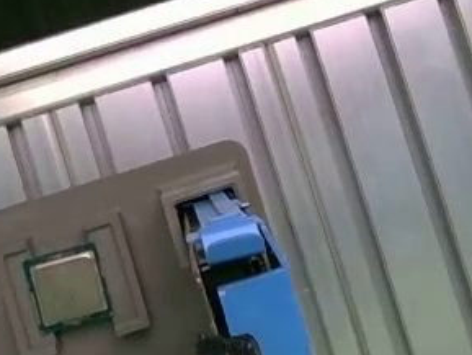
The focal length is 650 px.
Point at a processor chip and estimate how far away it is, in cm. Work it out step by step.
Position in the image: (64, 278)
Opposite edges: (59, 252), (77, 324)
Apparent span = sqrt((77 - 59)^2 + (324 - 252)^2) = 74 px
Real span: about 3.6 cm
Distance from the camera = focal length * real span / apparent span = 650 * 3.6 / 74 = 31.6 cm
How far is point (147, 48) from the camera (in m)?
0.342
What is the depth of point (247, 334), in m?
0.163
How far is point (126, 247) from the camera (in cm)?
31.5
